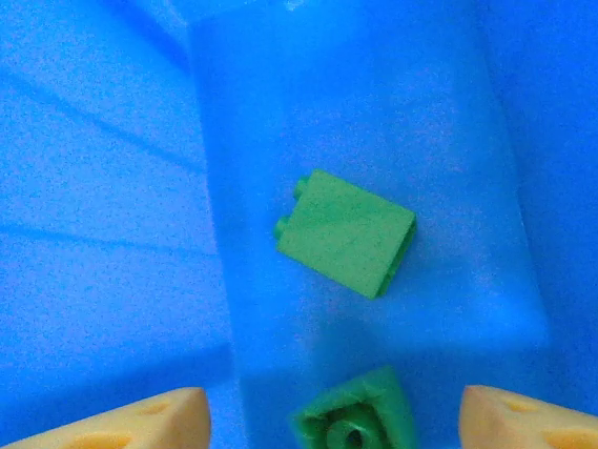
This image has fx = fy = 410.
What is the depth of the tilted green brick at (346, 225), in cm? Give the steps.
Real size ≈ 3.1 cm
Endpoints: (322, 274), (365, 190)
Size in the image = √((365 - 322)² + (274 - 190)²) = 94 px
Distance = focal length × real size / size in the image = 410 × 3.1 / 94 = 13.5 cm
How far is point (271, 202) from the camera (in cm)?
17.8
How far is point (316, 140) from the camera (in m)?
0.175
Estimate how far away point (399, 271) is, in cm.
16.3
